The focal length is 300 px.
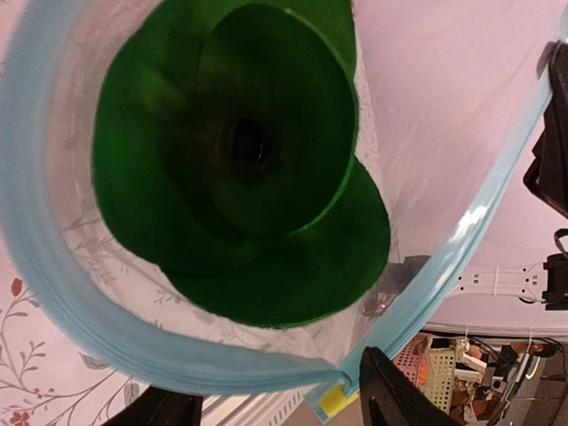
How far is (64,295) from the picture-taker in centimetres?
16.0

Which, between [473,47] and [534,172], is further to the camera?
[473,47]

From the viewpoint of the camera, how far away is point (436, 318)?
2.354ft

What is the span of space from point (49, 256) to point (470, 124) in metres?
0.749

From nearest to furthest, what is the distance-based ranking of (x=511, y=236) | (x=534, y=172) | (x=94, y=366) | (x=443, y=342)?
(x=534, y=172), (x=94, y=366), (x=511, y=236), (x=443, y=342)

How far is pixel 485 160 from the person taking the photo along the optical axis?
57.4 centimetres

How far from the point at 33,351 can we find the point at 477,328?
2.864 feet

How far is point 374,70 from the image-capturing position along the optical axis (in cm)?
67.4

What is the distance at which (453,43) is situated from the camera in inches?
21.47

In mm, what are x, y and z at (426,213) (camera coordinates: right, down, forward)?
(357, 11, 687)

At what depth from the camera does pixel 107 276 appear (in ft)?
0.617

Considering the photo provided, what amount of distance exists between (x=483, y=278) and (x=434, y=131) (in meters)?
0.365

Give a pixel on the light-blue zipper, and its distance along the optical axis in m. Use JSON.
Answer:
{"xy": [53, 303], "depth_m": 0.153}

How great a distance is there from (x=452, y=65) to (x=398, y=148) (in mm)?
246

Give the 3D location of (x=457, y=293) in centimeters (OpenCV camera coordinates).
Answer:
(29.1, 13.9, 42.9)

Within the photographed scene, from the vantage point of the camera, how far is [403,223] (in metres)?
0.728

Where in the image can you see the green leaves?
(240, 160)

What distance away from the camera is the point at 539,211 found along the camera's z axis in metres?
0.532

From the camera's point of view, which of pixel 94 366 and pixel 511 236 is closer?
pixel 94 366
